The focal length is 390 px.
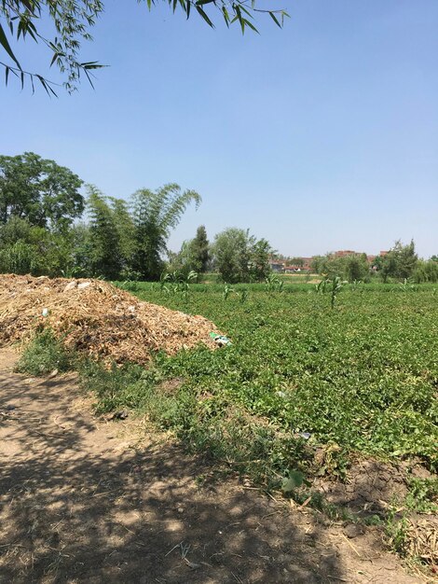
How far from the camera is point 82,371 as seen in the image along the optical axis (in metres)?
5.21

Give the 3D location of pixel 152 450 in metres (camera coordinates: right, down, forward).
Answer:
(-0.57, 1.35, 3.29)

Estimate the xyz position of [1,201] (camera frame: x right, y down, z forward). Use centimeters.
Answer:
(-2049, -856, 3634)

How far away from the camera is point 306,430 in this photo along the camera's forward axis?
11.1 feet

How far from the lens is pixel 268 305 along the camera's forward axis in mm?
12445

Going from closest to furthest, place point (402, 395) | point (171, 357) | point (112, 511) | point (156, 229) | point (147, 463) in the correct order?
point (112, 511) → point (147, 463) → point (402, 395) → point (171, 357) → point (156, 229)

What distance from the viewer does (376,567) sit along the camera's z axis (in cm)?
204

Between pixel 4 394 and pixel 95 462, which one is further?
pixel 4 394

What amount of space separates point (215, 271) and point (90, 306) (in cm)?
3135

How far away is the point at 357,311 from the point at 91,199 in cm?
1846

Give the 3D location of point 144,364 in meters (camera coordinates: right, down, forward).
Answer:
(-1.07, 1.04, 5.57)

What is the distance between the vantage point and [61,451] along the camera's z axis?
10.9 feet

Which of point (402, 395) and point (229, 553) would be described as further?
point (402, 395)

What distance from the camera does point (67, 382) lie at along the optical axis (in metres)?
5.18

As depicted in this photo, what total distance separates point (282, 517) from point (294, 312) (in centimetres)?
871

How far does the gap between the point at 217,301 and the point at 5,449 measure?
1075cm

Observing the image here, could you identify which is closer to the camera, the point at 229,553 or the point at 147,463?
the point at 229,553

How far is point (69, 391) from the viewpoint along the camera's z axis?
4863mm

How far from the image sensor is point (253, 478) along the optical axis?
280cm

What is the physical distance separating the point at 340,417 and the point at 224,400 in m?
1.19

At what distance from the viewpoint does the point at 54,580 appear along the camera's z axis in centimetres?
189

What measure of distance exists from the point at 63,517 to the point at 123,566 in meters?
0.62

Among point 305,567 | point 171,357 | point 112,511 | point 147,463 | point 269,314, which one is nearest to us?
point 305,567
